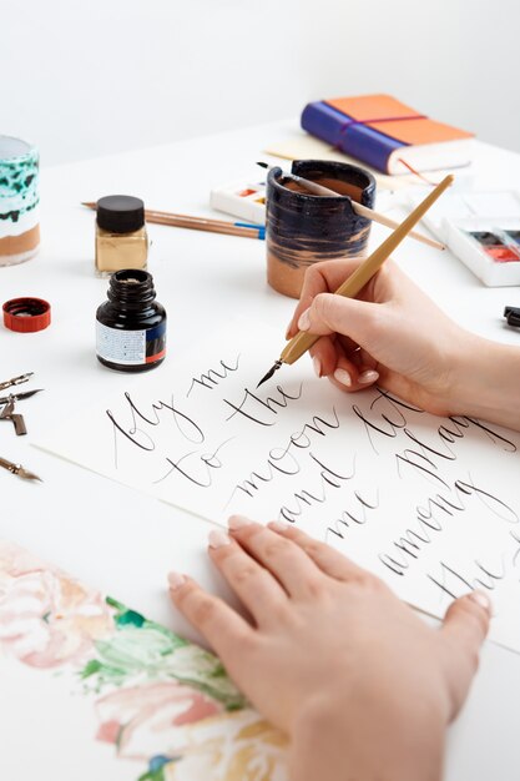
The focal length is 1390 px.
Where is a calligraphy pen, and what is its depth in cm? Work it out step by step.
Pixel: (359, 277)
Endpoints: (257, 387), (452, 177)
Apparent size = √((452 - 257)² + (387 - 177)²) = 287 px
Real size ≈ 17.5 cm
Depth = focal length × real size / apparent size = 1390 × 17.5 / 287 = 84.8 cm
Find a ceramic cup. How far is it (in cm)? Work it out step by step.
Pixel: (314, 220)
Endpoints: (271, 286), (352, 166)
Apparent size = √((352 - 271)² + (286 - 166)²) = 145 px
Real size ≈ 9.7 cm
Depth = focal length × real size / apparent size = 1390 × 9.7 / 145 = 93.0 cm
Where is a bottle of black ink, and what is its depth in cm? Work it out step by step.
Pixel: (131, 323)
Endpoints: (130, 371), (131, 268)
Apparent size = √((131 - 130)² + (371 - 268)²) = 103 px
Real size ≈ 6.1 cm
Depth = focal length × real size / apparent size = 1390 × 6.1 / 103 = 82.3 cm
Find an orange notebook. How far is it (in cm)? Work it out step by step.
Pixel: (388, 134)
Endpoints: (302, 114), (470, 154)
Apparent size = √((470 - 302)² + (154 - 114)²) = 173 px
Real size ≈ 14.9 cm
Depth = focal length × real size / apparent size = 1390 × 14.9 / 173 = 119.7 cm
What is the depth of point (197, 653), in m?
0.676
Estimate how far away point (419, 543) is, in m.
0.735
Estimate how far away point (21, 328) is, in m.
0.880
